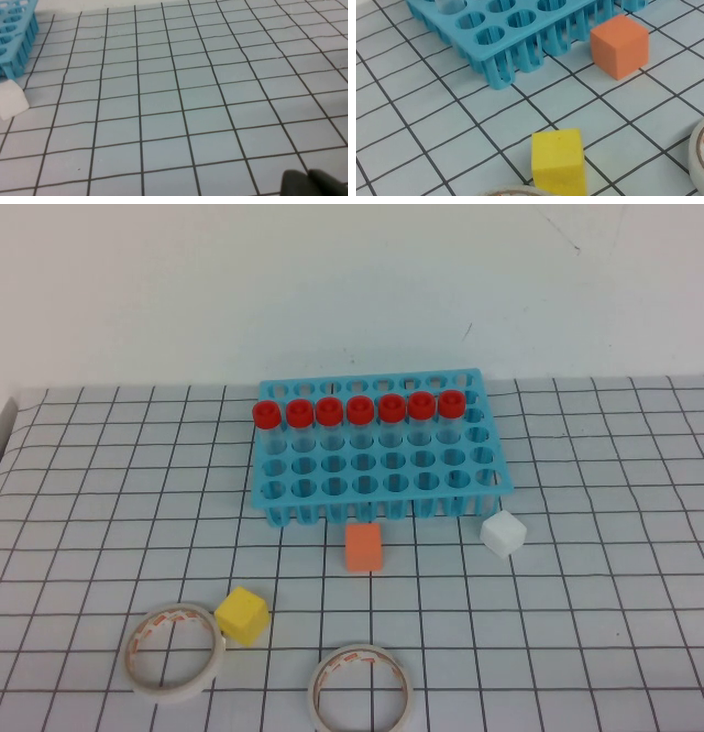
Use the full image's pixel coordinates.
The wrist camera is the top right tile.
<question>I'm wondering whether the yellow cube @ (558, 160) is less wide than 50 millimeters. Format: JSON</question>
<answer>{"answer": true}</answer>
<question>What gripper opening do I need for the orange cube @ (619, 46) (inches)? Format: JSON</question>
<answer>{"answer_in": 2.1}</answer>
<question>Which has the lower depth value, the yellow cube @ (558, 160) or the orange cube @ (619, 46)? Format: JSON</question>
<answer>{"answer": "yellow cube"}</answer>
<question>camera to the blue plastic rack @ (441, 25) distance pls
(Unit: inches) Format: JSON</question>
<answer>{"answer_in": 18.7}</answer>
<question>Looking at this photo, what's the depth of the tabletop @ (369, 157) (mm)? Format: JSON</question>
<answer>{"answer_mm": 437}</answer>
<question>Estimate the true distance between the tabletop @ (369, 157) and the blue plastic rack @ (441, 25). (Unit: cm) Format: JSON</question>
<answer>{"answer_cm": 12.8}</answer>
